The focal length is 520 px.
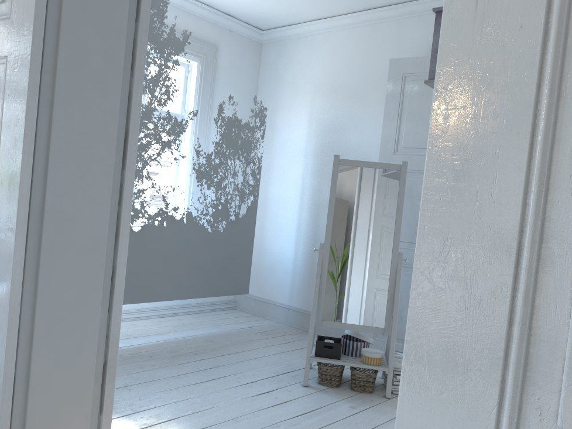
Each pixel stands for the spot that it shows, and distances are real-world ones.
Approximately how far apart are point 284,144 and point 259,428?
3016 mm

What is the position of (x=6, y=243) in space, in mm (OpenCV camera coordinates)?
(-824, 85, 1530)

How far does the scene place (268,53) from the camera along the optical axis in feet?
17.2

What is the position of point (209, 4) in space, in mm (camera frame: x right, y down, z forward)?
(-672, -1856, 4619)

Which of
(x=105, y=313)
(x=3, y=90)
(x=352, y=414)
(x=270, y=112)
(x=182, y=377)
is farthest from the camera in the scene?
(x=270, y=112)

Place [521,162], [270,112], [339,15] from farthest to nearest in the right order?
[270,112], [339,15], [521,162]

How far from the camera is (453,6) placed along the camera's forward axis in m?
0.63

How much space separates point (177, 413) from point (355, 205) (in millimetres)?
1680

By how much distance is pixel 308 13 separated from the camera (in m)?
4.59

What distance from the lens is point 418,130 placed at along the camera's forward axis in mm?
3934

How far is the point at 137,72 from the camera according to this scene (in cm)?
175

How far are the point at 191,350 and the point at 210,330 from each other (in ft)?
1.95

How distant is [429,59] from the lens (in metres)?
3.91

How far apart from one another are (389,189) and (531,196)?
289cm

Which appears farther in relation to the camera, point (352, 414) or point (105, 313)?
point (352, 414)

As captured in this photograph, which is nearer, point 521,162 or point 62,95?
point 521,162

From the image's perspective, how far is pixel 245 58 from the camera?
5176mm

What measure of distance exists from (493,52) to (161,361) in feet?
10.7

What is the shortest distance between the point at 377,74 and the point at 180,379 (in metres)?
2.88

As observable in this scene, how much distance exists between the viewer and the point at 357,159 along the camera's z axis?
14.7 feet

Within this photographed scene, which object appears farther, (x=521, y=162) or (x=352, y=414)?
(x=352, y=414)

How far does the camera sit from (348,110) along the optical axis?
4.56m

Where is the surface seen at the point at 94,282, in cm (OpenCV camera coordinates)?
(-63, 23, 170)
